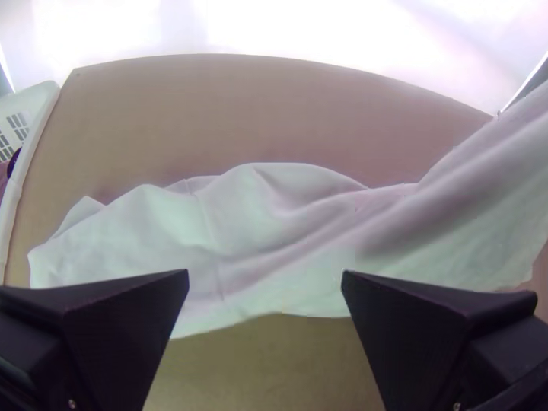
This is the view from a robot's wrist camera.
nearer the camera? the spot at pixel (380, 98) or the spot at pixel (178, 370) The spot at pixel (178, 370).
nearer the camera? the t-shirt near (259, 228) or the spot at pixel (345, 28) The t-shirt near (259, 228).
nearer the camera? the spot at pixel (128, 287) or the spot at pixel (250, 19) The spot at pixel (128, 287).
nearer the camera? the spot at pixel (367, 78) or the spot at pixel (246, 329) The spot at pixel (246, 329).
